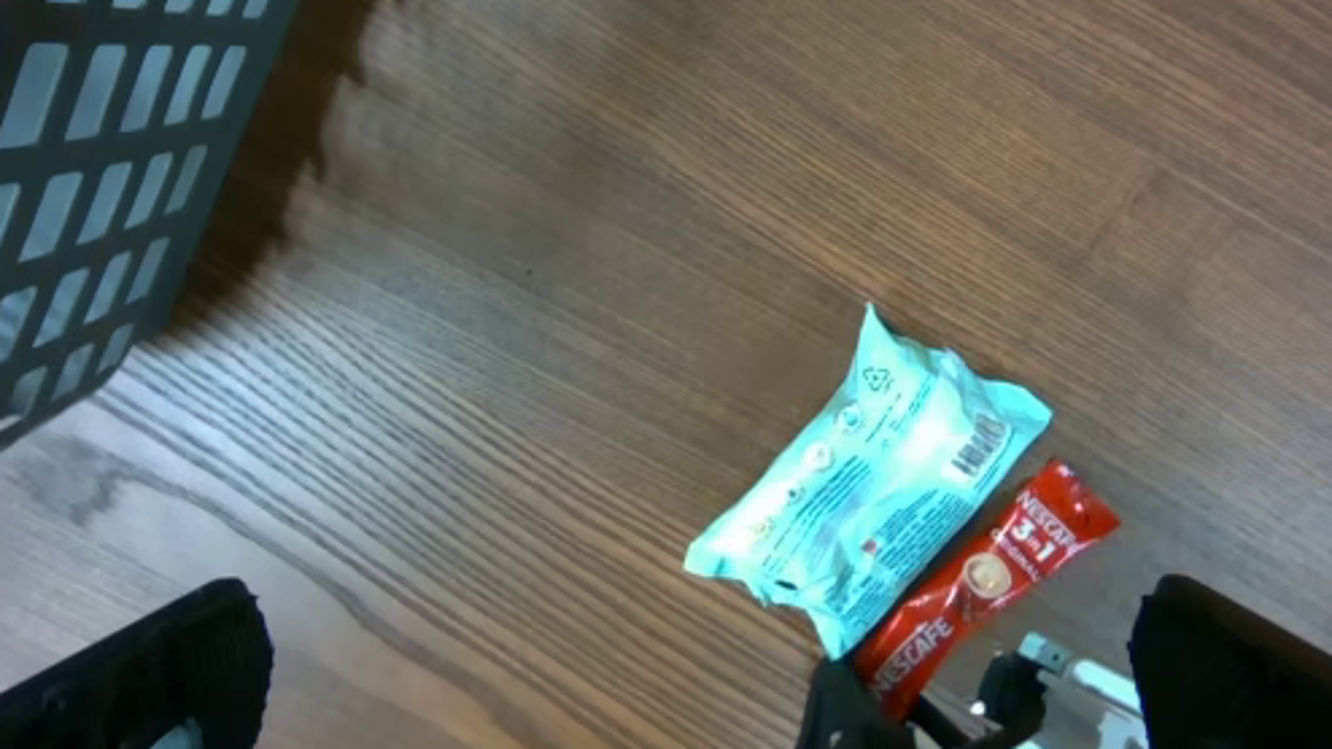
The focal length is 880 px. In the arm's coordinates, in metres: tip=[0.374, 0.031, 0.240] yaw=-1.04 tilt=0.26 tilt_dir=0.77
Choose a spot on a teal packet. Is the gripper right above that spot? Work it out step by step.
Teal packet: at (893, 464)
Where the gripper would land: (743, 270)
Offset right in the picture ≈ 0.057 m
Offset up in the picture ≈ -0.066 m
Picture right, in the arm's axes = (cos(yaw), sin(yaw)) = (cos(-1.04), sin(-1.04)) = (0.506, -0.862)
Picture up, in the arm's axes = (-sin(yaw), cos(yaw)) = (0.862, 0.506)
Move = offset right × picture right + offset up × picture up = 0.057 × (0.506, -0.862) + (-0.066) × (0.862, 0.506) = (-0.028, -0.083) m
New position = tip + move = (0.374, 0.031) + (-0.028, -0.083) = (0.346, -0.052) m
Length of the move = √((-0.028)² + (-0.083)²) = 0.088 m
Lined up (within 0.02 m)? 0.088 ≥ 0.02, so no
